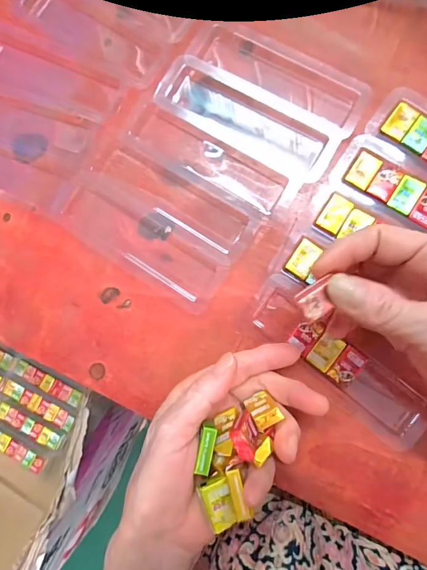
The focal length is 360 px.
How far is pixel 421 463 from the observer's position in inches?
9.33

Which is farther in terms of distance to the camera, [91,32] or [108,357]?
[91,32]

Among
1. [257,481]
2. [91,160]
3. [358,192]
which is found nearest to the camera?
[257,481]

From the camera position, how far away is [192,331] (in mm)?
260

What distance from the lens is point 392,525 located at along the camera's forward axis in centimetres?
23.7

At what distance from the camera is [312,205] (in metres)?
0.260

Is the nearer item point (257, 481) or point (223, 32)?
point (257, 481)

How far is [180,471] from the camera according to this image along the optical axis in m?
0.190

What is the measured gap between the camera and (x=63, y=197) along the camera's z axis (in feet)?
0.913

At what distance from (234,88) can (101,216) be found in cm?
14.1

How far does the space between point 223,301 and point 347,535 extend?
0.188 meters

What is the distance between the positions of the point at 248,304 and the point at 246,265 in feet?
0.091

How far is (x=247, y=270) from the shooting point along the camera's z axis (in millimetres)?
259

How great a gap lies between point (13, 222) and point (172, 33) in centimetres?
19.3

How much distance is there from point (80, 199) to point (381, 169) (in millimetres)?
222

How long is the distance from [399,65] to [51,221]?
288mm

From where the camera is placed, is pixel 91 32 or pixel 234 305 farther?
pixel 91 32

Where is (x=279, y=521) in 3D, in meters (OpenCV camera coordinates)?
(0.049, 0.175, 0.268)

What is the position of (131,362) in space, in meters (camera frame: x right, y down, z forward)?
(-0.060, 0.056, 0.263)

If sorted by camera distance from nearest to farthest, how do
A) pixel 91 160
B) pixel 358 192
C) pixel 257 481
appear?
pixel 257 481 → pixel 358 192 → pixel 91 160

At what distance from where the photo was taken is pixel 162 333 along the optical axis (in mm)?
263

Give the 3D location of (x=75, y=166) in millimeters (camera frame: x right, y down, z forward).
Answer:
(-107, -92, 282)

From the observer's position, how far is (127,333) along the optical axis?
26.6cm
